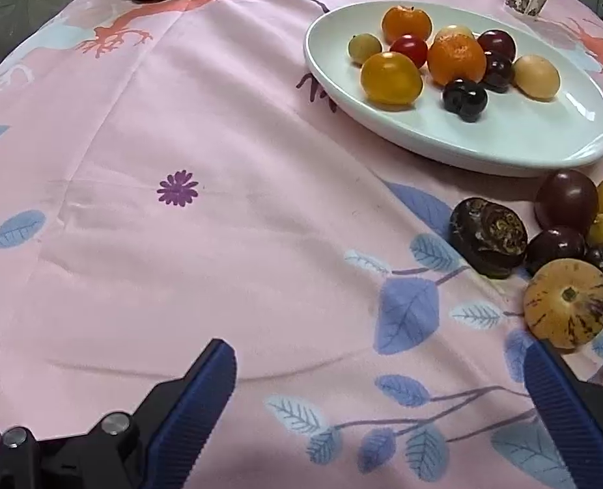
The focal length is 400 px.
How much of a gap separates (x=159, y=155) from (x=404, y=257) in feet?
0.53

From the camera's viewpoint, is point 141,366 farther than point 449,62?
No

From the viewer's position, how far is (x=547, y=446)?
0.13 m

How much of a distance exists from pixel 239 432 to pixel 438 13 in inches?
15.64

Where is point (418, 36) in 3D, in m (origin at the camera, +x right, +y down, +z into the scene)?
(0.088, -0.167, 0.279)

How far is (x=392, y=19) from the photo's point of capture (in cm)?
30.7

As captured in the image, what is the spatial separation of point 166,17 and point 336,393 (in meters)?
0.43

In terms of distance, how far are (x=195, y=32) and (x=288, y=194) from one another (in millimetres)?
251

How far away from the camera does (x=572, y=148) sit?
238mm

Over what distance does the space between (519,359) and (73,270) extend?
0.731 ft

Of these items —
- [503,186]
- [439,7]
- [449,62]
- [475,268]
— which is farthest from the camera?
[439,7]

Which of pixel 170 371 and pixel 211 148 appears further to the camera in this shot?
pixel 211 148

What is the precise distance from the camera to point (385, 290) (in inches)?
7.04

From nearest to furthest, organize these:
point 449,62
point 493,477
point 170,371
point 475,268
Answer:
1. point 493,477
2. point 170,371
3. point 475,268
4. point 449,62

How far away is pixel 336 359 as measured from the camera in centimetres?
16.1

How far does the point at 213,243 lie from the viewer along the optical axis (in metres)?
0.20

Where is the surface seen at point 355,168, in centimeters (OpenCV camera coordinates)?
(3.0, -4.3, 22.3)

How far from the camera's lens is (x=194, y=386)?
3.71 inches

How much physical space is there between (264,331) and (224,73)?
21.9 cm

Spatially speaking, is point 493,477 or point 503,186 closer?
point 493,477

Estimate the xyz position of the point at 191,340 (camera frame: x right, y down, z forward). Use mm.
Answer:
(-49, 41, 167)

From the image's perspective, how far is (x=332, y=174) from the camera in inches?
8.88

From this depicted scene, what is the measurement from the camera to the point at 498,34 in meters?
0.28
